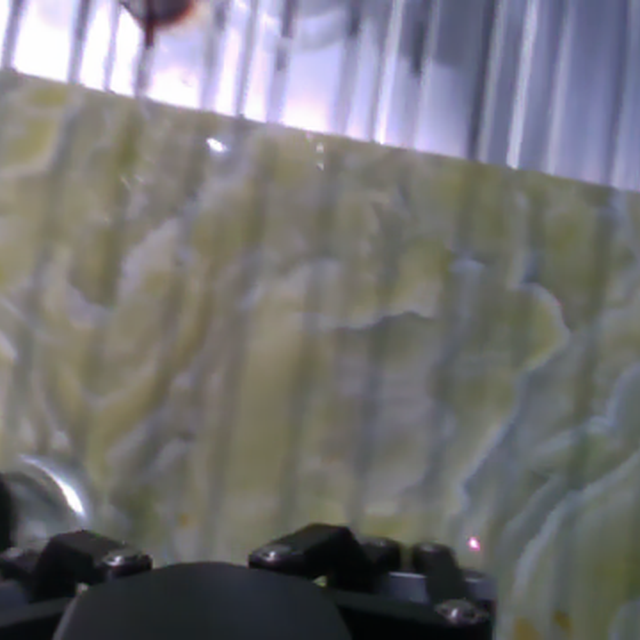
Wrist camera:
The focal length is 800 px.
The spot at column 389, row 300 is 0.0 cm above the work surface.
